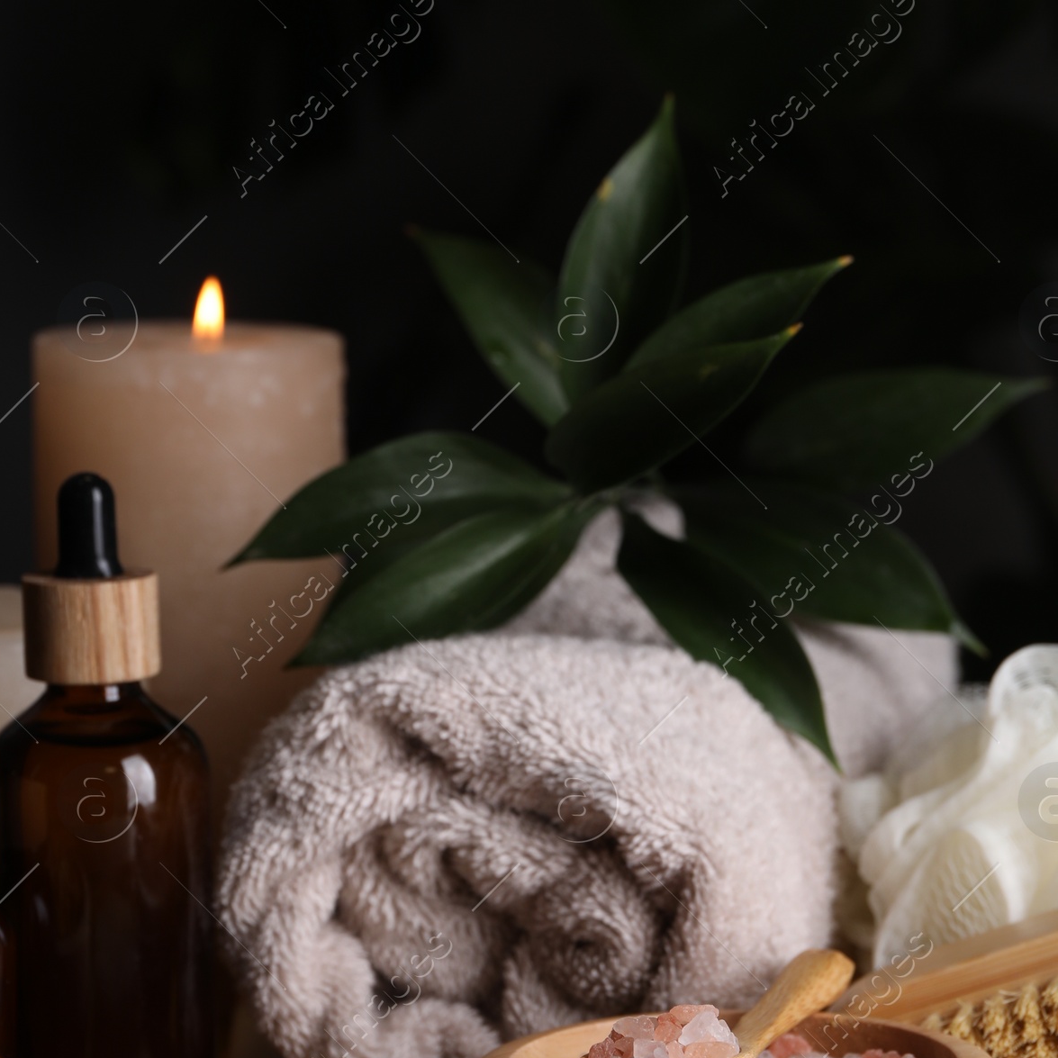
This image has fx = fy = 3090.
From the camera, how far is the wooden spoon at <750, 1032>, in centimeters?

58.3 centimeters.

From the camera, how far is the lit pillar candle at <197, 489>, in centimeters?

71.7 centimeters.

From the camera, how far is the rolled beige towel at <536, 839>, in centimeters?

63.2 centimeters.

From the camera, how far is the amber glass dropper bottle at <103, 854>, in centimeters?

63.8 centimeters.

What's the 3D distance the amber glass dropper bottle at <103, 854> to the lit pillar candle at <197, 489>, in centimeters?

11.1 centimeters.

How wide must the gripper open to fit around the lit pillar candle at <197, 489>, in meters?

0.072 meters.

